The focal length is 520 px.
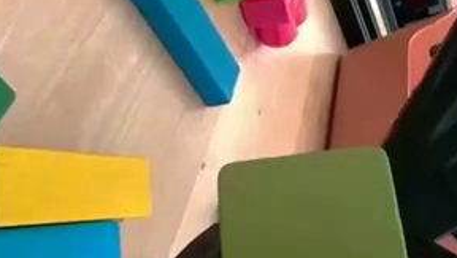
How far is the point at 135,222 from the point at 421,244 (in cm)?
16.4

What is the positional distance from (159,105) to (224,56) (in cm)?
5.3

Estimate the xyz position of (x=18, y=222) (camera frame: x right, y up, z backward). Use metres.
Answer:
(-0.066, -0.029, -0.163)

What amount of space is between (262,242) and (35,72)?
0.142m

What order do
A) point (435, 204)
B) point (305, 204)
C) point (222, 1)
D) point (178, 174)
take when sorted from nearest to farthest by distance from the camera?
point (305, 204), point (435, 204), point (178, 174), point (222, 1)

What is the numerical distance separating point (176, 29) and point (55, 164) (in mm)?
106

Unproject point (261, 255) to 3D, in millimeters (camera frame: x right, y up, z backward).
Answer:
(5, -21, -83)

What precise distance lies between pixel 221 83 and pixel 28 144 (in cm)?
12.2

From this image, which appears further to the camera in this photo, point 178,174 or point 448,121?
point 178,174

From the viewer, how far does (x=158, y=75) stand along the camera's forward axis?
0.261m

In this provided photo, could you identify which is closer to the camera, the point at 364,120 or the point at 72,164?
the point at 72,164

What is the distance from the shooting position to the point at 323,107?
467 mm

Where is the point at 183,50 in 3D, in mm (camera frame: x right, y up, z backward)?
(-23, 40, -267)

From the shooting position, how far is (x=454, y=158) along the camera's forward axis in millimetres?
126

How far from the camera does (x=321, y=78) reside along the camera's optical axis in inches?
18.67

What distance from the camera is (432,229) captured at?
0.125 metres

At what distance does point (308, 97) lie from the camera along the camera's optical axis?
440mm

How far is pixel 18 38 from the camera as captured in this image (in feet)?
0.627

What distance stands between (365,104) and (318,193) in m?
0.383

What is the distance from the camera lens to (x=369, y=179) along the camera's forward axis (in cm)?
8.6

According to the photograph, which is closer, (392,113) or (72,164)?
(72,164)

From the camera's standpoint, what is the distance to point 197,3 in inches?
10.76

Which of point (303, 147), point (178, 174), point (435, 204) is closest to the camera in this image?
point (435, 204)
